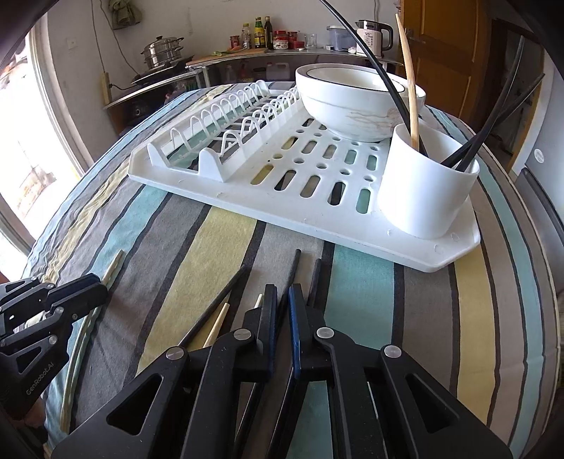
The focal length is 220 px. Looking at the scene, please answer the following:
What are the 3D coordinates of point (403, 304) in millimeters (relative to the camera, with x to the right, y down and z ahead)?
(79, 43, 119)

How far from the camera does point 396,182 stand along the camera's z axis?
127 mm

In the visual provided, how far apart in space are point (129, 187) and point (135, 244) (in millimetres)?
102

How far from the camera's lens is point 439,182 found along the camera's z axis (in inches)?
3.82

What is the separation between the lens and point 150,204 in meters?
0.188

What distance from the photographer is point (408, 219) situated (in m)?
0.130

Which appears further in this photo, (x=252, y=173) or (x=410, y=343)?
(x=252, y=173)

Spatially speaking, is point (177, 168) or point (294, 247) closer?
point (294, 247)

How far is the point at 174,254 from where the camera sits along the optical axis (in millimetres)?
152

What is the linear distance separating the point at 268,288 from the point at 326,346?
5.2cm

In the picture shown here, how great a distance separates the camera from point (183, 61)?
88.5 centimetres

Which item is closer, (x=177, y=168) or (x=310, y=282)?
(x=310, y=282)

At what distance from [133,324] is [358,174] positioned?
8.69 inches

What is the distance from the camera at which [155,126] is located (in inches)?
12.89

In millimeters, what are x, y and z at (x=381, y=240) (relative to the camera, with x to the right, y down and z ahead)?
(67, 2, 133)

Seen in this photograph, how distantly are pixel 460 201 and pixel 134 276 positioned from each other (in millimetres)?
239

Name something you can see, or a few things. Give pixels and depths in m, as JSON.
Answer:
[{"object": "black chopstick", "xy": [293, 270], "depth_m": 0.139}]

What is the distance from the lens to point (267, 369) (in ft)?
0.203
